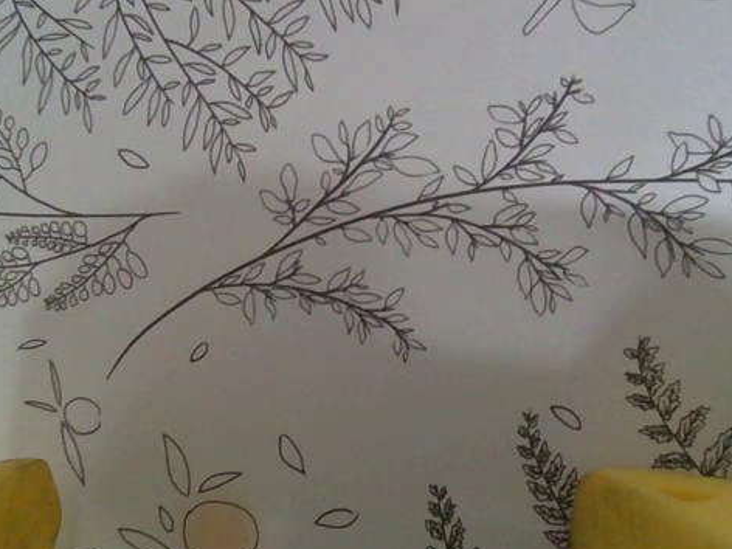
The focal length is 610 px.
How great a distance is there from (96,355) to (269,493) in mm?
37

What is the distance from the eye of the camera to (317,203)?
0.313 ft

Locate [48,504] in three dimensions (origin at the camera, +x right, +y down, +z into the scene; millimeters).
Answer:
(-46, 34, 86)

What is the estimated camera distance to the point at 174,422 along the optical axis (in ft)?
0.32

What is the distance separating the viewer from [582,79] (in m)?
0.09

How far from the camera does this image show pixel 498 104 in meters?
0.09

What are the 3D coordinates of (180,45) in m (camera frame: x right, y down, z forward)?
(-0.031, -0.038, 0.097)

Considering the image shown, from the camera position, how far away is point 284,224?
0.10 metres

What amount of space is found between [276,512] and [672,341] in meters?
0.07

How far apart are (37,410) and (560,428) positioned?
86mm

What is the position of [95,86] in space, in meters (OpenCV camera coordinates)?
(-0.046, -0.032, 0.099)

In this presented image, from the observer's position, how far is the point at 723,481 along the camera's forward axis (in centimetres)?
8.3

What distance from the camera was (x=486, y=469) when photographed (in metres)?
0.09

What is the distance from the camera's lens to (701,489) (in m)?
0.08

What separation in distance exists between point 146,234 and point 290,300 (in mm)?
27

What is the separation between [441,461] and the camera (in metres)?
0.09
